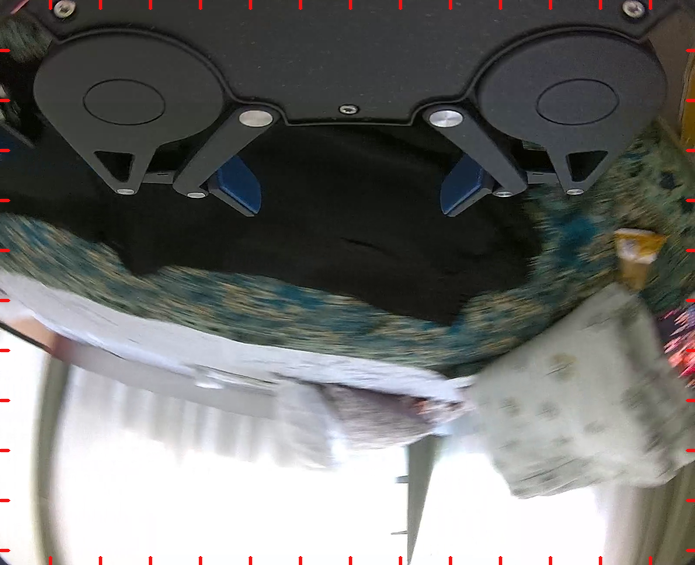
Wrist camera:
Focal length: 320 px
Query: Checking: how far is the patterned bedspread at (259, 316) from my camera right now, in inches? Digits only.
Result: 20.0
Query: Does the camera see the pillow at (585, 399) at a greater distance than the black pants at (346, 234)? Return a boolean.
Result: true
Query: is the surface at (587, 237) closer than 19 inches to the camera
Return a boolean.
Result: true
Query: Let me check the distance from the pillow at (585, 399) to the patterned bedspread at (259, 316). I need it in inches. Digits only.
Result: 19.6
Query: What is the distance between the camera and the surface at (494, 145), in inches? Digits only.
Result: 2.6
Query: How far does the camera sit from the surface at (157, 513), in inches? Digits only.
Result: 48.4
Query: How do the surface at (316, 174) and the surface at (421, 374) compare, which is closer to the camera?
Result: surface at (316, 174)
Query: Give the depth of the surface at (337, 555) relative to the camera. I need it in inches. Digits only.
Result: 54.2
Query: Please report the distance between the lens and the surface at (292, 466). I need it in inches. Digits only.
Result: 60.9
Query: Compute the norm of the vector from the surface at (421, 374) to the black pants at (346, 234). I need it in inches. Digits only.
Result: 24.9
